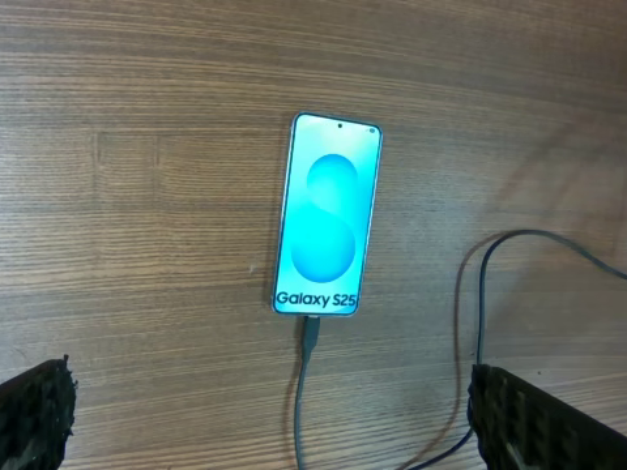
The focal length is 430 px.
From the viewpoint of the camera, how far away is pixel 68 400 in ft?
0.296

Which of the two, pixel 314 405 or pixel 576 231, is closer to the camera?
pixel 314 405

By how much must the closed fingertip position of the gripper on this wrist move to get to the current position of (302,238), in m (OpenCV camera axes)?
(0.000, -0.032, 0.217)

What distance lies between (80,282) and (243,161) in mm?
136

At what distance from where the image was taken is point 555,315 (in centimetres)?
43.0

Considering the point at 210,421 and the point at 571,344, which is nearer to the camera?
the point at 210,421

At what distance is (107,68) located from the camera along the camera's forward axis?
0.255 meters

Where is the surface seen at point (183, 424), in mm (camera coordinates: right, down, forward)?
(-96, 140, 303)

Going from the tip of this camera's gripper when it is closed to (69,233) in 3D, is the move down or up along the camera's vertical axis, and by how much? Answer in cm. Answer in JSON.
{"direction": "up", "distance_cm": 3.5}

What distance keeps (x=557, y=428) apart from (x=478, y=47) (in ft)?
1.152

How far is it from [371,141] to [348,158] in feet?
0.075

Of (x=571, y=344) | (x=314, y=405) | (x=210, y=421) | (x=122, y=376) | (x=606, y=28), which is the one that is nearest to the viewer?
(x=122, y=376)

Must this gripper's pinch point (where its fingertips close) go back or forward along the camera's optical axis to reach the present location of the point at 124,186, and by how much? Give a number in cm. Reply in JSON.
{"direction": "forward", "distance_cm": 17.3}

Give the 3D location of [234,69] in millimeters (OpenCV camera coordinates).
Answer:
(-54, -113, 285)

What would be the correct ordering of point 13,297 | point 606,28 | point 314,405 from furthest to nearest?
1. point 606,28
2. point 314,405
3. point 13,297

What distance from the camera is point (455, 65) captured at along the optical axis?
1.148 ft

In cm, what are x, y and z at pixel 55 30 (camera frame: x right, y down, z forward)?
(-15.6, -12.4, 24.2)

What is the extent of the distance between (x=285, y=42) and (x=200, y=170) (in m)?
0.108

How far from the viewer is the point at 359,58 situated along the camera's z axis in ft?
1.043

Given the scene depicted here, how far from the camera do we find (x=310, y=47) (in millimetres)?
303

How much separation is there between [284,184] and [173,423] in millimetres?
192

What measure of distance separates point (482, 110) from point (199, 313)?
0.283 metres

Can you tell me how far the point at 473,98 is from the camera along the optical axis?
36.1cm

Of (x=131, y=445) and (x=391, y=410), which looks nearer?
(x=131, y=445)

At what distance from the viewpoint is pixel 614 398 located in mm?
482

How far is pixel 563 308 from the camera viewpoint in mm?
433

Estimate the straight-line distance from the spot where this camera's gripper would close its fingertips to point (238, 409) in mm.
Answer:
249
